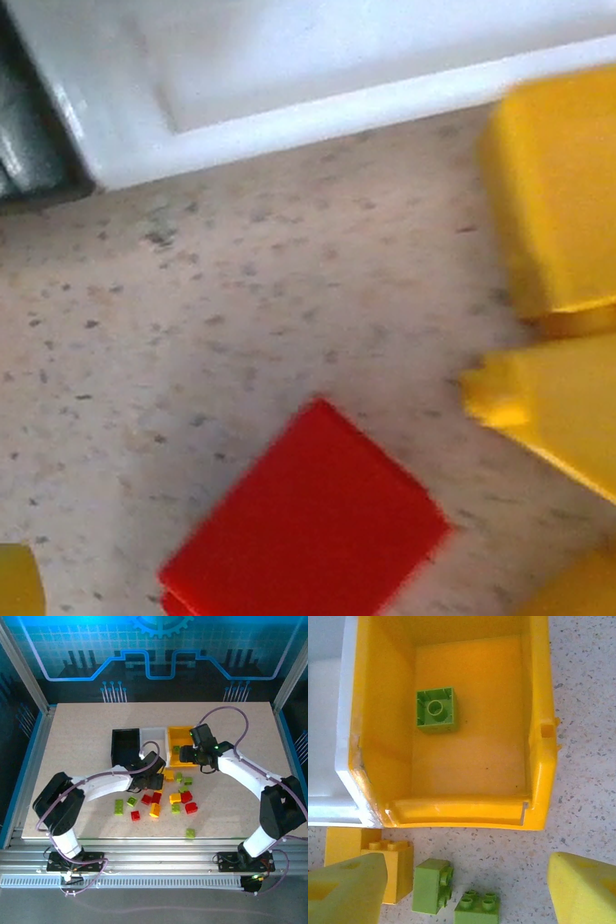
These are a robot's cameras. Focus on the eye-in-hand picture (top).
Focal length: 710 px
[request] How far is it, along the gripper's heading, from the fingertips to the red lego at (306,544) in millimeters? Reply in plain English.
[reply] For the fingertips to be even with the red lego at (306,544), the arm must advance 17 millimeters.
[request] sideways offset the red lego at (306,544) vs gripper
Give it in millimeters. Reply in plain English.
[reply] The left-right offset of the red lego at (306,544) with respect to the end effector is 5 millimeters left.
